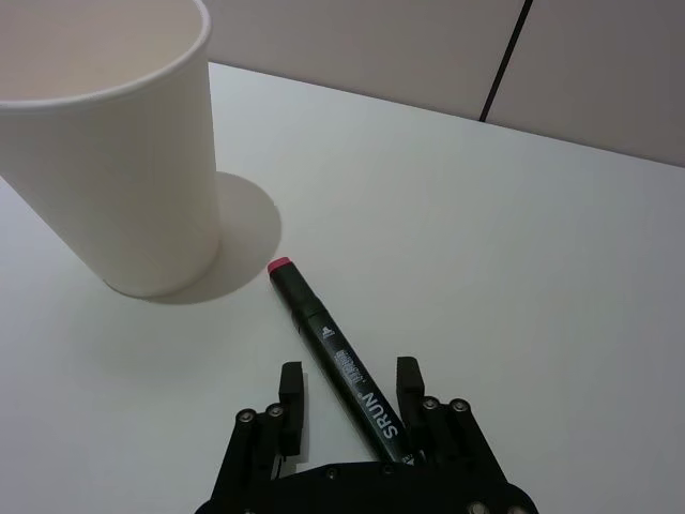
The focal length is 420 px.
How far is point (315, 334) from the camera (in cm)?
18.5
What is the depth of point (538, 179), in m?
0.272
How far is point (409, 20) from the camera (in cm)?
26.8
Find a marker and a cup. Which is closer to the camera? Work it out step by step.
Marker: pixel (332, 348), depth: about 18.0 cm
Cup: pixel (108, 161), depth: about 12.7 cm
Comparison: 12.7 < 18.0
Answer: cup
